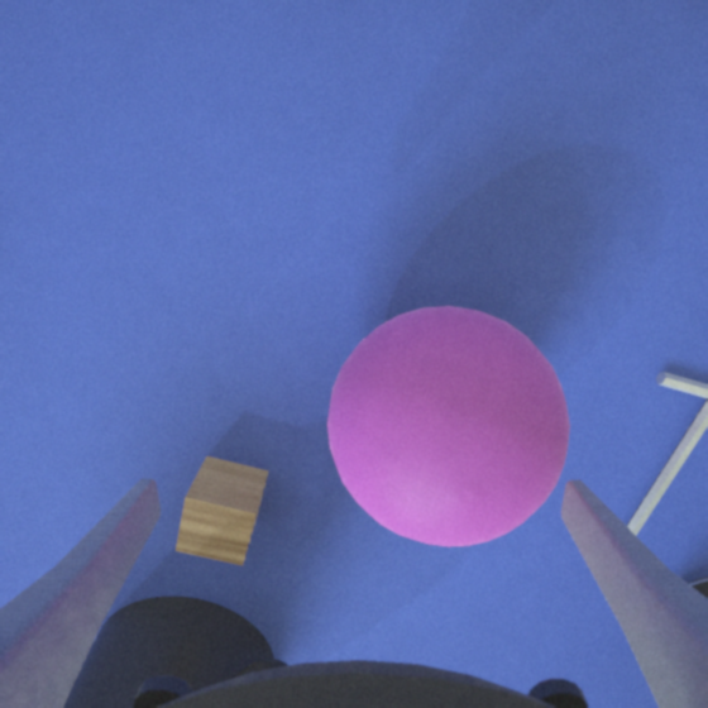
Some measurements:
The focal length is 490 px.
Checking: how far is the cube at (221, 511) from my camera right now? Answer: I'd estimate 0.167 m.
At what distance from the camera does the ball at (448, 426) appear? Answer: 0.109 m, roughly.
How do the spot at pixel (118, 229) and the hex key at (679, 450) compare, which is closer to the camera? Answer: Pretty sure it's the spot at pixel (118, 229).
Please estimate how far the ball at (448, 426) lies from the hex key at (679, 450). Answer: Best guess: 0.122 m.
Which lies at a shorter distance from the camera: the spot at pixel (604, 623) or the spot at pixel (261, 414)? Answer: The spot at pixel (261, 414), by the look of it.
